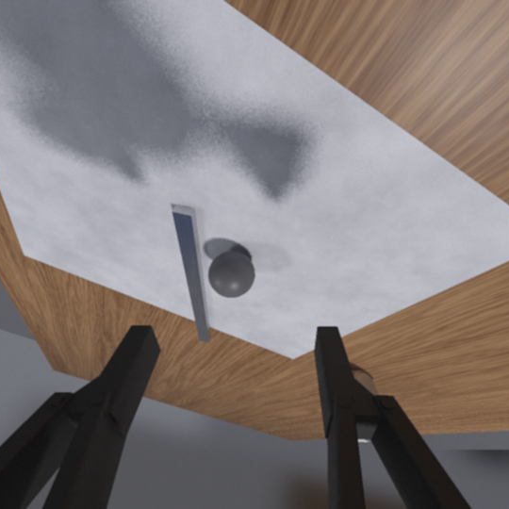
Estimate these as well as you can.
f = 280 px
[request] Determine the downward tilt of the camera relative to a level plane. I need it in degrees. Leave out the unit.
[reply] 39
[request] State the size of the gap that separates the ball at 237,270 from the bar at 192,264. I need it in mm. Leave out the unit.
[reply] 17
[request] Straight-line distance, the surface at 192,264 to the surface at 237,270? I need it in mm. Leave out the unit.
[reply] 61
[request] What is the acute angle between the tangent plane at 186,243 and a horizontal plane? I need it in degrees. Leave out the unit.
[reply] 0
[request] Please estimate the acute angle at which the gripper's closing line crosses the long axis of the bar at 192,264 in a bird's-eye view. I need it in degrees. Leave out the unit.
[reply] 82
